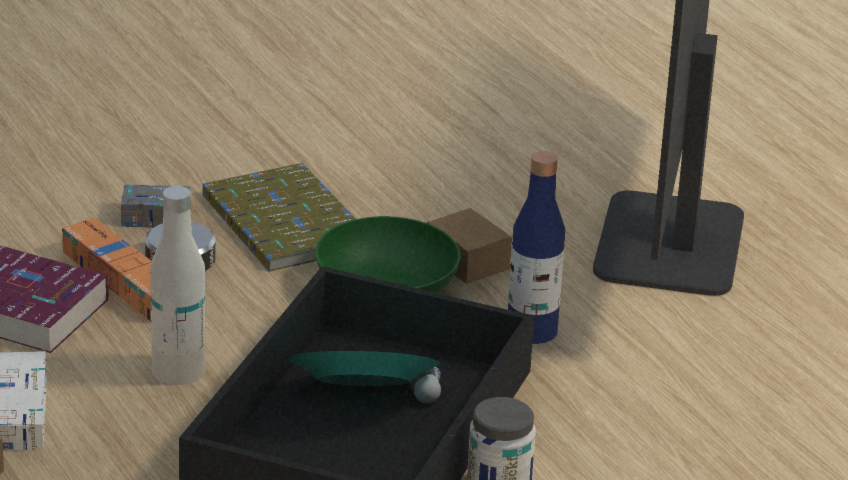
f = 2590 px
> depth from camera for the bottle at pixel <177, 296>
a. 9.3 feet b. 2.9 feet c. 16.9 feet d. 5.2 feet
a
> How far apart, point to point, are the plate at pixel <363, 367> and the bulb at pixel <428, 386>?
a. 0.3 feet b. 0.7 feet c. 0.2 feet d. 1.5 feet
a
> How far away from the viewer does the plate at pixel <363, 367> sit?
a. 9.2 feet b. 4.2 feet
a
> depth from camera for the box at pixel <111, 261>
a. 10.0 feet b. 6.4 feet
a
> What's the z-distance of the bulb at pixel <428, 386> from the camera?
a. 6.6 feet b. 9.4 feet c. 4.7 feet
b
